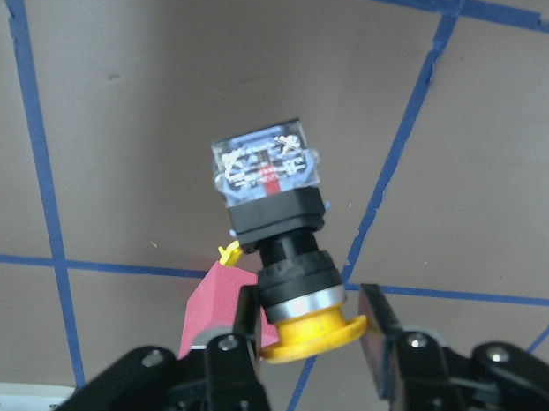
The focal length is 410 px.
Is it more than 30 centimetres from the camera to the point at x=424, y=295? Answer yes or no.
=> yes
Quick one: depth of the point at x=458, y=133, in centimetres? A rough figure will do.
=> 28 centimetres
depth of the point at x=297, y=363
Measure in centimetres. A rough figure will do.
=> 44 centimetres
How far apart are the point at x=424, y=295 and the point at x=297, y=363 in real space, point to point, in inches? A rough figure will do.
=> 6 inches
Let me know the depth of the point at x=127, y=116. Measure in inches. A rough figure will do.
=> 10 inches
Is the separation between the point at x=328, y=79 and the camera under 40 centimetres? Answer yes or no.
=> yes
